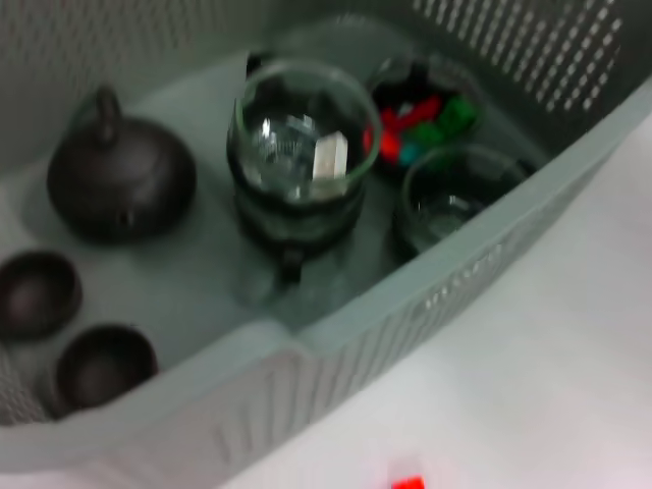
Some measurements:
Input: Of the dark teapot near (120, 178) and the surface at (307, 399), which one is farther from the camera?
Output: dark teapot near (120, 178)
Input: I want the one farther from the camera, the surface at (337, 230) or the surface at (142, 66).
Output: surface at (142, 66)
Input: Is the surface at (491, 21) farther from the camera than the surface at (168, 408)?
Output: Yes.
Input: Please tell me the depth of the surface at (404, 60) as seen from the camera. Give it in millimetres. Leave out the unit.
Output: 404
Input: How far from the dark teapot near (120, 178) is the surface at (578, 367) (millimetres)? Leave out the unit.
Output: 270
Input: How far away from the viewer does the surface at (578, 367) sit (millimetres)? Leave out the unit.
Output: 349
